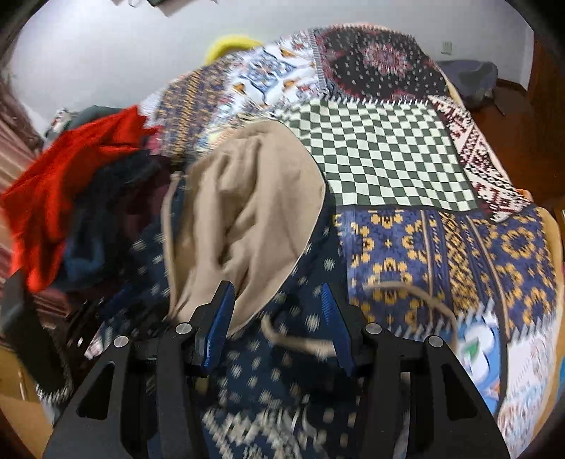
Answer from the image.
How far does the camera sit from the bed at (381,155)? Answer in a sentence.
From the look of it, the bed at (381,155) is 237 mm from the camera.
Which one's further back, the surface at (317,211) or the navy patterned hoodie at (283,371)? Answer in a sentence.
Of the surface at (317,211) and the navy patterned hoodie at (283,371), the one sitting further away is the surface at (317,211).
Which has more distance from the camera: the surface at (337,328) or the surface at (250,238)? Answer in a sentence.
Between the surface at (250,238) and the surface at (337,328), the greater distance from the camera belongs to the surface at (250,238).
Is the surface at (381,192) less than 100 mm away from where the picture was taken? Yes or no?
no
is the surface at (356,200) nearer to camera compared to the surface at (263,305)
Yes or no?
no
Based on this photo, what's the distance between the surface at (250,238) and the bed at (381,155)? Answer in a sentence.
The surface at (250,238) and the bed at (381,155) sit about 192 mm from each other.
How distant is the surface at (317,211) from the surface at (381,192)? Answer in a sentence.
Measured in 3D, the distance from the surface at (381,192) to the surface at (317,211) is 82 mm.
